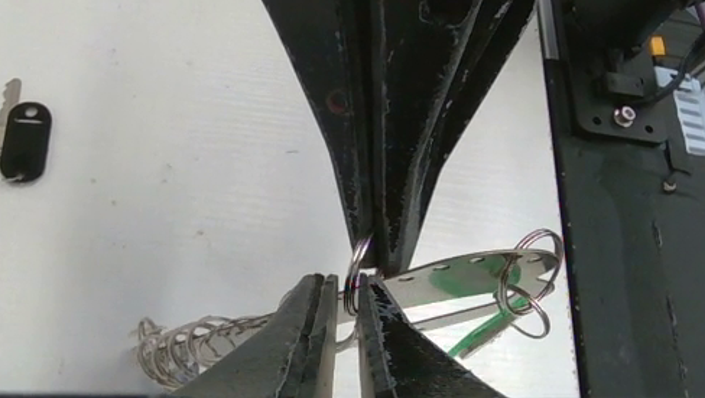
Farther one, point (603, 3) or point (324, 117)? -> point (603, 3)
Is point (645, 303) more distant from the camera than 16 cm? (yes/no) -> Yes.
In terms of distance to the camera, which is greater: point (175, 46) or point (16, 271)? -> point (175, 46)
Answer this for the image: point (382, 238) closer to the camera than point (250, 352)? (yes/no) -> No.
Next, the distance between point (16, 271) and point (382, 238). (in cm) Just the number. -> 23.3
